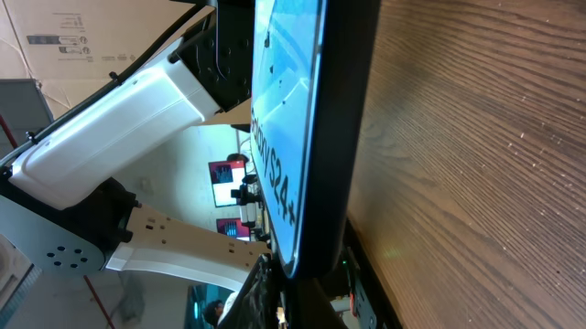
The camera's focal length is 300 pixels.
Input: Give the 3D distance separating pixel (362, 206) and pixel (229, 138).
Output: 3.863 m.
Input: Give the 3D distance separating pixel (512, 94) and pixel (407, 268).
Output: 0.223 m.
Input: Give the 3D distance separating pixel (581, 207) and pixel (97, 87).
Output: 0.927 m.
Input: Please tell me the depth of pixel (362, 206) as seen from the camera.
Output: 0.464 m.
Input: Estimate the distance from the camera to pixel (581, 207).
Output: 0.158 m.
Input: Pixel (407, 268) further away than pixel (229, 138)?
Output: No.
Input: If I'm looking through this camera, how far away is pixel (97, 87)?
Output: 0.770 m.
